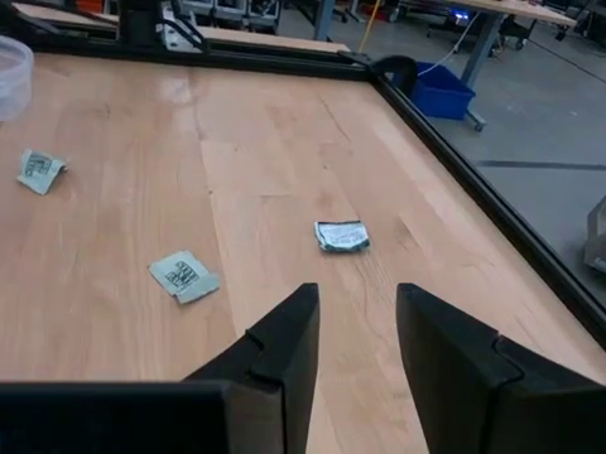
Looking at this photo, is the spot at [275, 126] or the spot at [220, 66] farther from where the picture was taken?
The spot at [220, 66]
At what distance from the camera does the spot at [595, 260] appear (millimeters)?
About 1717 mm
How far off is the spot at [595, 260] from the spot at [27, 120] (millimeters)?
About 2037 mm
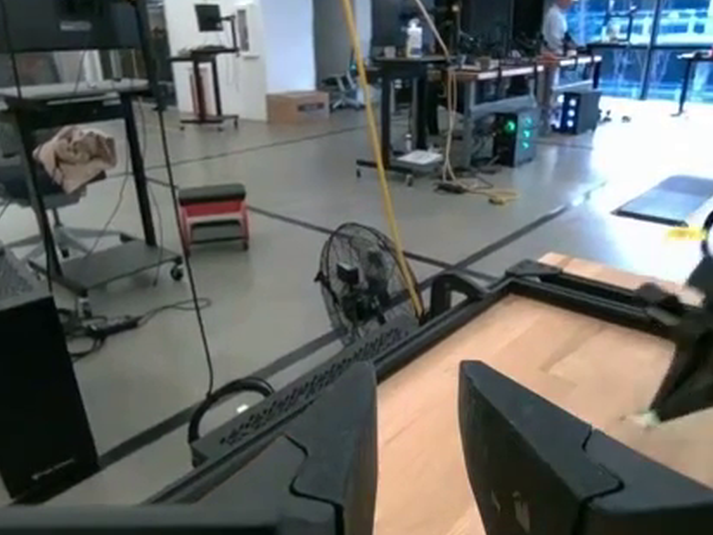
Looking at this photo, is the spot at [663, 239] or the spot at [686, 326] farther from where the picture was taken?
The spot at [663, 239]
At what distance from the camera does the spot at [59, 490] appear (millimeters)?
About 1670 mm
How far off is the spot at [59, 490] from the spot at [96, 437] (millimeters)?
About 198 mm
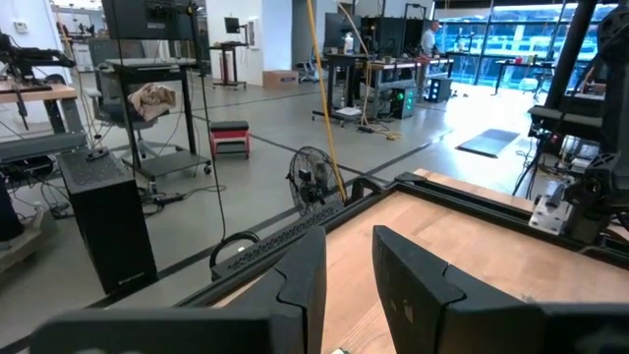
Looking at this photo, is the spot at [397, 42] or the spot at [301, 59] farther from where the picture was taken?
The spot at [301, 59]
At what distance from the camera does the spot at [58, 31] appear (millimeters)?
About 3419 mm
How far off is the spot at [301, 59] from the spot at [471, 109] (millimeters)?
About 3367 mm
